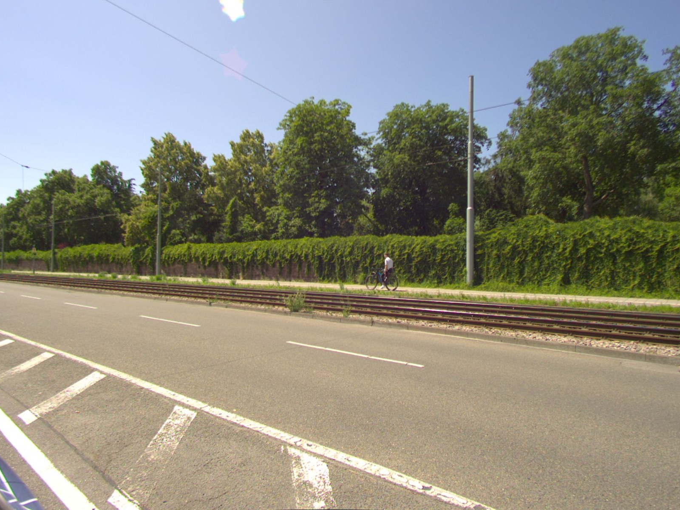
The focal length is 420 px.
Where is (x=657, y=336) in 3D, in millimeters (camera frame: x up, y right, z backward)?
(-1714, 6821, -9286)

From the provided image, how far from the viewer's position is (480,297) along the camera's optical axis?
16.7 metres

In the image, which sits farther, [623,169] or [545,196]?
[623,169]

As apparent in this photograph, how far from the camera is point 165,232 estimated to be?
42.3 m

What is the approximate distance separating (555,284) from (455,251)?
4.90m

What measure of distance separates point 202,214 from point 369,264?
83.3ft

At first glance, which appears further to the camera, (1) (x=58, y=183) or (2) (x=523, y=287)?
(1) (x=58, y=183)

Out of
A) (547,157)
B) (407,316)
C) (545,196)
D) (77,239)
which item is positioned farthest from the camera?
(77,239)

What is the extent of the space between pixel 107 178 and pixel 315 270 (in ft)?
193

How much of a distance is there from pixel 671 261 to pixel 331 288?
15172 millimetres

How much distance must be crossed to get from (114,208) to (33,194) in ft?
86.8

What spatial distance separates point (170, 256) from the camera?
1578 inches

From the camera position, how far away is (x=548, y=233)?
19.3 meters

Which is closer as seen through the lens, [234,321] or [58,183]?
[234,321]

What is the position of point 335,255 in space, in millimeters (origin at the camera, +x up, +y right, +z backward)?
(-11, -255, -27123)

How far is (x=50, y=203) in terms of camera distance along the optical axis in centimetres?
6958

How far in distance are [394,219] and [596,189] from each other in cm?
1340

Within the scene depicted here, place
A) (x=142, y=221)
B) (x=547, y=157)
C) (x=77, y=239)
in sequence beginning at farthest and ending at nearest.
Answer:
(x=77, y=239) → (x=142, y=221) → (x=547, y=157)

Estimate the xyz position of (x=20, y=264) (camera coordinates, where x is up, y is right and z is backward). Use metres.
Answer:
(-1.56, -55.89, -72.91)

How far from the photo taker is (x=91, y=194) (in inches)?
2533

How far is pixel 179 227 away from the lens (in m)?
43.3

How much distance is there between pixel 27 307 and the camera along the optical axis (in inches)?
578

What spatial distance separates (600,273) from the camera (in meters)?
18.0
